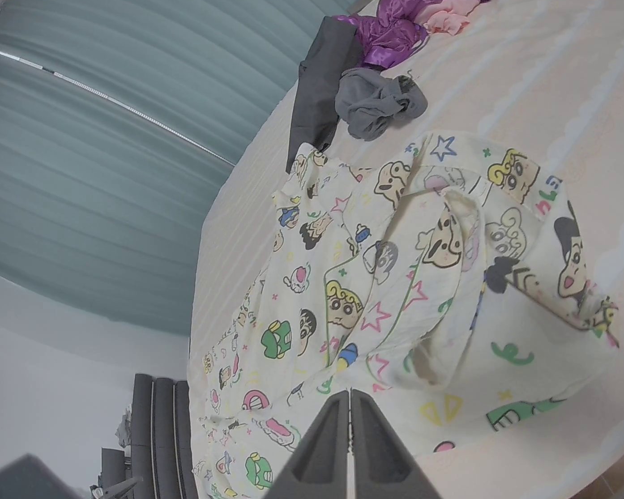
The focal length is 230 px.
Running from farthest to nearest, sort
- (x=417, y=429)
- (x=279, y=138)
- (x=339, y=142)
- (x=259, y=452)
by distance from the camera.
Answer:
1. (x=279, y=138)
2. (x=339, y=142)
3. (x=259, y=452)
4. (x=417, y=429)

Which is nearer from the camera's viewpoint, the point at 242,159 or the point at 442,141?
the point at 442,141

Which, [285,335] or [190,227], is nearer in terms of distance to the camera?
[285,335]

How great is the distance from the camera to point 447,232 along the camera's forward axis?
0.487ft

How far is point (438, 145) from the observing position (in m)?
0.18

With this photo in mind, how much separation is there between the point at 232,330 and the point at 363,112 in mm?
411

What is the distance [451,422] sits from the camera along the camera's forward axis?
9.0cm

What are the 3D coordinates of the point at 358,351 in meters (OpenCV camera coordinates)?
(0.034, 0.075, 0.159)

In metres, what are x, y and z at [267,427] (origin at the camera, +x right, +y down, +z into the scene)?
(-0.053, 0.183, 0.200)

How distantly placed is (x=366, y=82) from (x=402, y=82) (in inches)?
3.15

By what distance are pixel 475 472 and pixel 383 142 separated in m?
0.35

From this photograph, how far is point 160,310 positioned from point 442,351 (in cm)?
237.8

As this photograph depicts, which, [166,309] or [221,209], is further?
[166,309]

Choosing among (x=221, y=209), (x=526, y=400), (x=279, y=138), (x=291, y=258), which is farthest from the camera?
(x=221, y=209)

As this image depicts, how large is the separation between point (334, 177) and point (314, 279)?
125 mm

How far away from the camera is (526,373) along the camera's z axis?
0.233 ft

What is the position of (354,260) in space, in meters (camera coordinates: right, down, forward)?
(0.042, 0.010, 0.226)

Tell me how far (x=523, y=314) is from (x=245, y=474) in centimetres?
32.5

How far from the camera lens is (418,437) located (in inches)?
3.84

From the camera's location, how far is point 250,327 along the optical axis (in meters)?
0.34

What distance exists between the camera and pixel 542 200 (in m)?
0.09

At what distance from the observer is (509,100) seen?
0.506ft

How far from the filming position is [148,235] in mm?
1530
